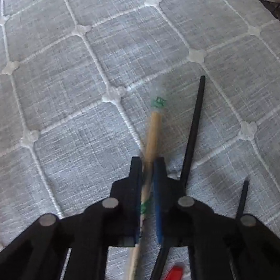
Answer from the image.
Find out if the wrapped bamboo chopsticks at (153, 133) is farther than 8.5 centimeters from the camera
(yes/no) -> Yes.
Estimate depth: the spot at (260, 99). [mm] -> It's 138 millimeters away.
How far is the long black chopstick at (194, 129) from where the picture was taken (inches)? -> Somewhere near 5.3 inches.
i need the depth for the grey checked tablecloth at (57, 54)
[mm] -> Roughly 147 millimeters.
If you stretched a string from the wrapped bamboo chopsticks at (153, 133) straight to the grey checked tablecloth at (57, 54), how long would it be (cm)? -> Around 10.2 centimeters, point to point.
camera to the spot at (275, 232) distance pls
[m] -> 0.119 meters.
